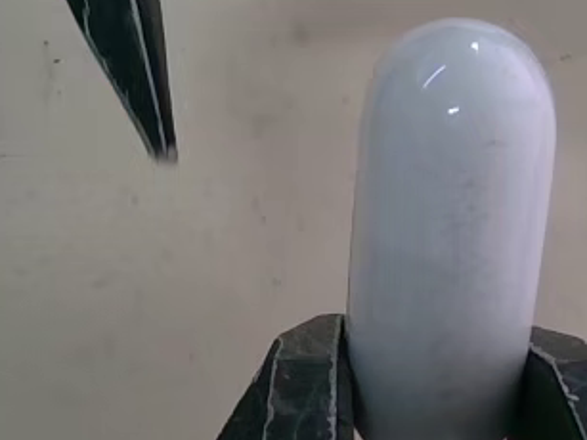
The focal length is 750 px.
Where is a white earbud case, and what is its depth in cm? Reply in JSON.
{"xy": [450, 236], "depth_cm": 7.6}
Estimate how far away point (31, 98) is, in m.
0.156
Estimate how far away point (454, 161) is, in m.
0.074
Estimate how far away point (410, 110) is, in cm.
7.5
